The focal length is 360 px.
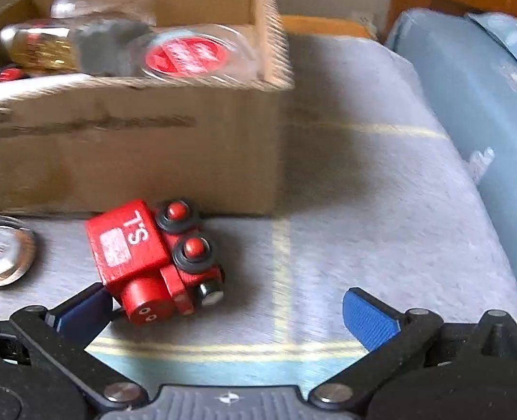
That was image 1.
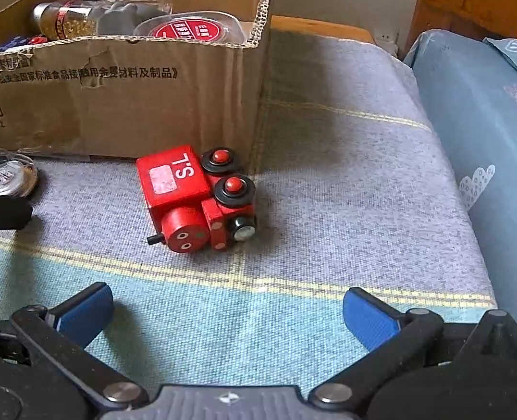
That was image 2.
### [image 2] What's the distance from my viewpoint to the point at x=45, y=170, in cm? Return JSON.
{"answer_cm": 20}

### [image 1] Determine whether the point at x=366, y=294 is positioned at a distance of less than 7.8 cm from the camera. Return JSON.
{"answer": false}

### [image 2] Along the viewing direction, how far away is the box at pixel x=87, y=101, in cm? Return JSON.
{"answer_cm": 17}

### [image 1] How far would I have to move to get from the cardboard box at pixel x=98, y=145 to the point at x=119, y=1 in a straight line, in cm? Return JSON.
{"answer_cm": 24}

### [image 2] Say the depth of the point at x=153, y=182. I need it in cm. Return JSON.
{"answer_cm": 16}

